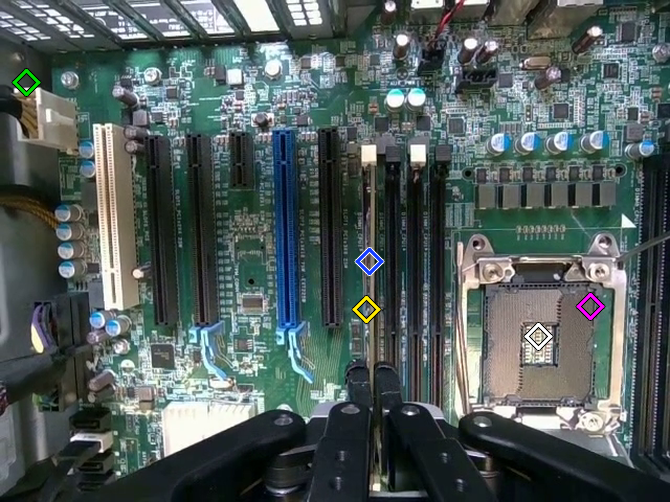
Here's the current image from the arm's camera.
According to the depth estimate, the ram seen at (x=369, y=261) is 0.193 meters from the camera.
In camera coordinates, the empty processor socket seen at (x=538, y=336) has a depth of 0.190 meters.
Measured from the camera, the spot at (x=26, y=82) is 0.193 meters away.
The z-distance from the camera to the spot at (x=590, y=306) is 0.187 meters.
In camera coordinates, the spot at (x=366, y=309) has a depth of 0.196 meters.
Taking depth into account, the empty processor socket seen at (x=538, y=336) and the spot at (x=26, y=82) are 0.269 meters apart.
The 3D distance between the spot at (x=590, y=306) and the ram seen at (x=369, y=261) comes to 0.104 meters.
